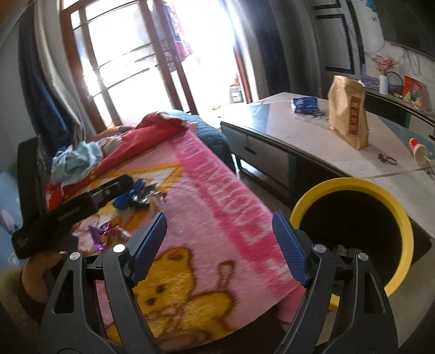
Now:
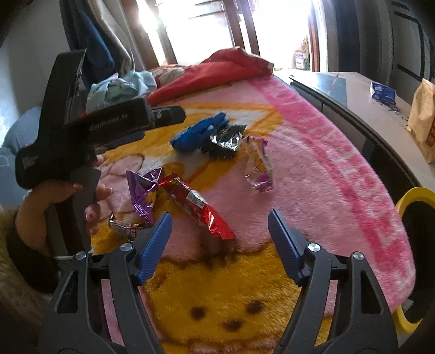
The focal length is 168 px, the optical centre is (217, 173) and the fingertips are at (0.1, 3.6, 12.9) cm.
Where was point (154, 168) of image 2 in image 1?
[105, 222]
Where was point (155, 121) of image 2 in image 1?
[103, 201]
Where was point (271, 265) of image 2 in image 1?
[165, 265]
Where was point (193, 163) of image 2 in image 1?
[127, 215]
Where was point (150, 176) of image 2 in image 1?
[103, 227]
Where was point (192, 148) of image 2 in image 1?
[125, 206]
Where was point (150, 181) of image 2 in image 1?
[103, 230]
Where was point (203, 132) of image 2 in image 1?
[128, 195]
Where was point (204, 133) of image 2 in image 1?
[128, 195]
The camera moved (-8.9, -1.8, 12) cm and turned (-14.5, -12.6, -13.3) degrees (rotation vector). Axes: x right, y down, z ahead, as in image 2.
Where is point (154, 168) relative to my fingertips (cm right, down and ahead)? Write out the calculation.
Match in image 1: (105, 222)
Lens distortion: too large to triangulate
Estimated depth ~ 21.9 cm
Right of the camera ~ -8.7 cm
Down from the camera ~ -0.6 cm
From the fingertips = (right, down, depth) - fingertips = (-8.7, -0.6, 21.9) - (0.1, 3.6, 12.9) = (-8.8, -4.2, 9.0) cm
Between the fingers? no
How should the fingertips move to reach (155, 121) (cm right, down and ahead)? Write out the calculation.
Match in image 1: (103, 201)
Lens distortion: too large to triangulate
Estimated depth ~ 13.0 cm
Right of the camera ~ -5.2 cm
Down from the camera ~ -4.4 cm
From the fingertips = (right, down, depth) - fingertips = (-5.2, -4.4, 13.0) - (0.1, 3.6, 12.9) = (-5.3, -8.0, 0.1) cm
Between the fingers? no
